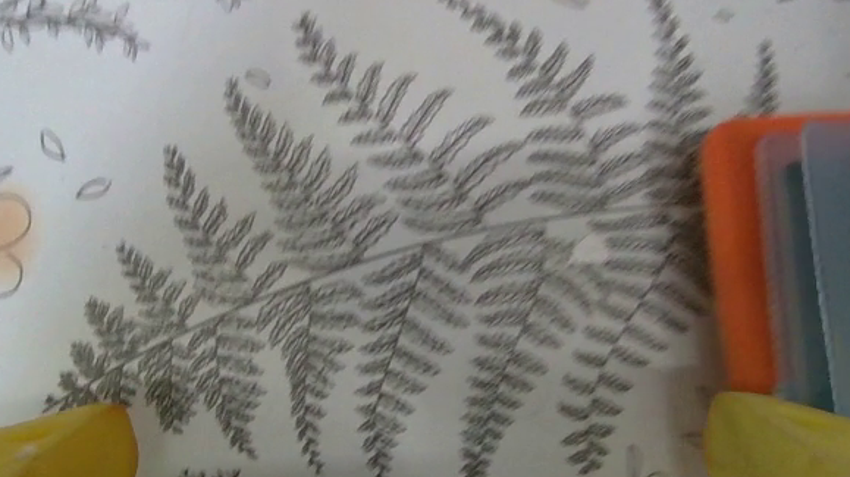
Q: the holder at pixel (755, 261) less than 2 in from the end effector fingertips
Write 1 for yes and 0 for no.
A: 0
